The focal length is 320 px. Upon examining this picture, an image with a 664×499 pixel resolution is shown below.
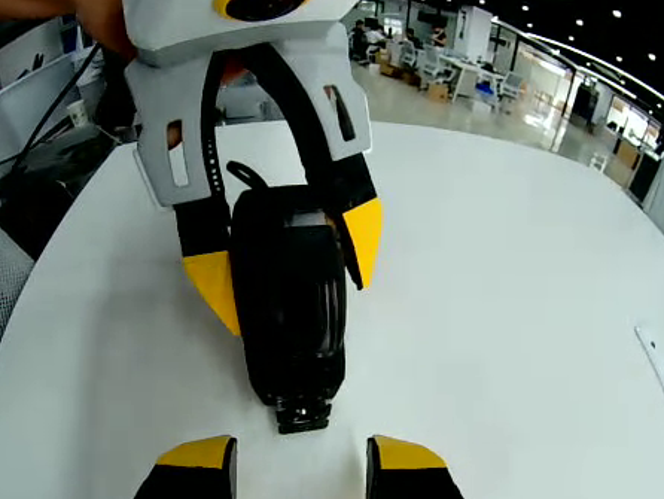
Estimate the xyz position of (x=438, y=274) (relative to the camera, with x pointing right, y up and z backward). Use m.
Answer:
(0.079, -0.018, -0.224)

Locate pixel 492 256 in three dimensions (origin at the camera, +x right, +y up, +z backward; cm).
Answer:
(13.9, -0.4, -24.8)

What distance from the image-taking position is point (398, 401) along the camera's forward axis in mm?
151

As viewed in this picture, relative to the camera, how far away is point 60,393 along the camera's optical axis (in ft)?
0.393

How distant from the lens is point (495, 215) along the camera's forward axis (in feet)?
0.983

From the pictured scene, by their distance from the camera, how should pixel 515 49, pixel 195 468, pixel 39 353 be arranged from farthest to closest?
pixel 515 49, pixel 39 353, pixel 195 468

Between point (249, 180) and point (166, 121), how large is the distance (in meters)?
0.208

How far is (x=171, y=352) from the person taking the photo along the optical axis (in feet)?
0.514

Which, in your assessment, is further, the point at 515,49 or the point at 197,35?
the point at 515,49

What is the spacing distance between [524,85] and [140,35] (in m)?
5.295

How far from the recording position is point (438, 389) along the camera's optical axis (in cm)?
15.8

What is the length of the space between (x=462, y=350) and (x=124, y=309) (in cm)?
22.1

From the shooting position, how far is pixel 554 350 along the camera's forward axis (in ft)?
0.596

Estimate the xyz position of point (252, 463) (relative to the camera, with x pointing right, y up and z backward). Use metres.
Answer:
(-0.036, -0.100, -0.119)

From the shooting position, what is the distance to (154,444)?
0.379 ft

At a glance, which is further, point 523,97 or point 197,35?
point 523,97

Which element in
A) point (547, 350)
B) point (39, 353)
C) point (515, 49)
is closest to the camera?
point (39, 353)

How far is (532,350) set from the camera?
18.1 cm

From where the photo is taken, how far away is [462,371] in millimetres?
167

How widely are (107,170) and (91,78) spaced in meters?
0.754

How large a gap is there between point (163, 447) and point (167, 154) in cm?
13.7

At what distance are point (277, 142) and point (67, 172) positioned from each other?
4.259ft

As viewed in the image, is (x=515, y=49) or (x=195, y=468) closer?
(x=195, y=468)
